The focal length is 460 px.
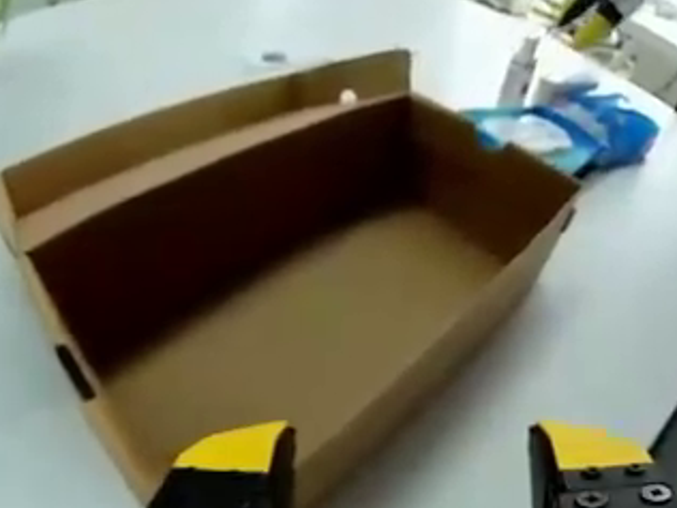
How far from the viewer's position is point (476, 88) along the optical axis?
0.581 m

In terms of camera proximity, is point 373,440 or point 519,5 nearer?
point 373,440

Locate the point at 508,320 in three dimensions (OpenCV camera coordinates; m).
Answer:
(0.116, 0.047, 0.296)

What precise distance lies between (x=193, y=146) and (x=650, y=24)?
266.0 centimetres

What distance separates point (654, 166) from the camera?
19.58 inches

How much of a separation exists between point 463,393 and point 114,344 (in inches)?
8.30

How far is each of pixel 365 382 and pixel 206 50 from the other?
0.531 m

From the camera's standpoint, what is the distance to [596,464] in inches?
3.00

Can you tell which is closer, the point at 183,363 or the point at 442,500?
the point at 442,500

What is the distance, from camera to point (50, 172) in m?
0.299

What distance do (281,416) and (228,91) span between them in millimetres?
290

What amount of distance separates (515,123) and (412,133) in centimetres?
16.1

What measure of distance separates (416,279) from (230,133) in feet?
0.722

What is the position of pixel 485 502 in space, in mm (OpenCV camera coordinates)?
(72, 133, 205)

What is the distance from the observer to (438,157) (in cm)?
33.5

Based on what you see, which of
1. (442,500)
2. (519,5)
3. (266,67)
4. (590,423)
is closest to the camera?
(442,500)

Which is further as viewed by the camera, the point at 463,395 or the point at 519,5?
the point at 519,5

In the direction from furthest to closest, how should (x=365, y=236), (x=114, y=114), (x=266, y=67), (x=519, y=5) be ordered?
1. (x=519, y=5)
2. (x=266, y=67)
3. (x=114, y=114)
4. (x=365, y=236)

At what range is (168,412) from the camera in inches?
8.82

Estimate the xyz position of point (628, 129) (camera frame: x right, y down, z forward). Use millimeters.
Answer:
(353, -153, 460)

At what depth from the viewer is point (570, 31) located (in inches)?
16.61

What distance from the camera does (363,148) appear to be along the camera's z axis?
325mm

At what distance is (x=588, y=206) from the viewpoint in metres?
0.403
